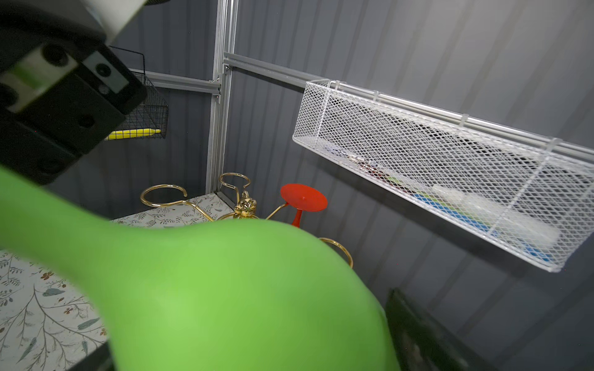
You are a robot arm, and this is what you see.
**Question:** Should the end effector go left or right so it's aligned with the rack at column 533, row 222?
**Answer:** Right

**Question:** Tell me how much farther the gripper must advance to line up with the rack at column 533, row 222. (in cm)
**Answer:** Around 12.6 cm

